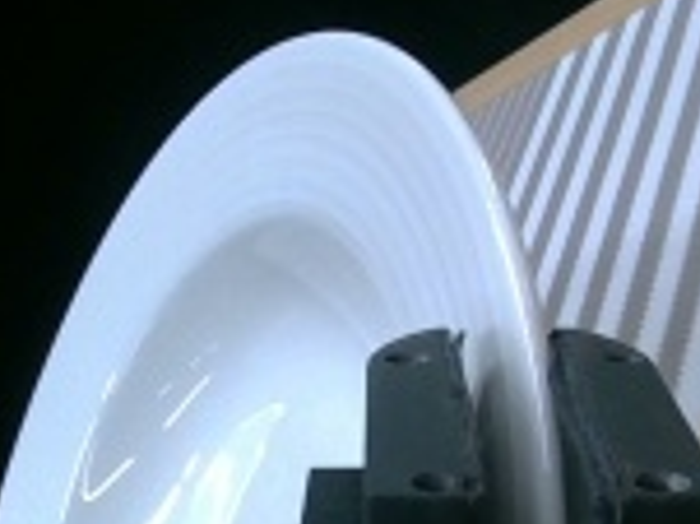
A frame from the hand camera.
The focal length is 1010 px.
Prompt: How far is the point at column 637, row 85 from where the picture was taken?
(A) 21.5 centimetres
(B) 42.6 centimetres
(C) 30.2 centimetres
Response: (B)

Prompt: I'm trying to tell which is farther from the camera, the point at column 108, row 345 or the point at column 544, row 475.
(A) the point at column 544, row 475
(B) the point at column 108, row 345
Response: (B)

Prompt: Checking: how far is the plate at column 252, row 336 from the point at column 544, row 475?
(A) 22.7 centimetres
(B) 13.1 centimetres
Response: (B)

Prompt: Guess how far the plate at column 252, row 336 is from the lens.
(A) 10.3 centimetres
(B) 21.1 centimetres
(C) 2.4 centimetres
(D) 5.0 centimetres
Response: (B)

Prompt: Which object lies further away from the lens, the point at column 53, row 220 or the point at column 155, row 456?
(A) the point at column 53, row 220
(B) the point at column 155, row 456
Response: (A)

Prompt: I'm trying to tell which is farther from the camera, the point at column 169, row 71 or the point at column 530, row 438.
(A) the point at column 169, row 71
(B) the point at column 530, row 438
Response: (A)

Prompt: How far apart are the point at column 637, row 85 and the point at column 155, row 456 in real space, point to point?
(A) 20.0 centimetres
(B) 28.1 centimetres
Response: (B)

